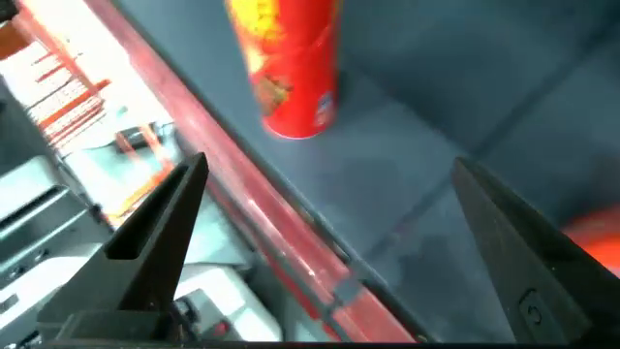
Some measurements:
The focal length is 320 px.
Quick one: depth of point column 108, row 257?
about 7.6 centimeters

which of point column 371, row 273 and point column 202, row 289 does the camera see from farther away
point column 202, row 289

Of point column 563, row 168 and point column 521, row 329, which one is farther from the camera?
point column 563, row 168

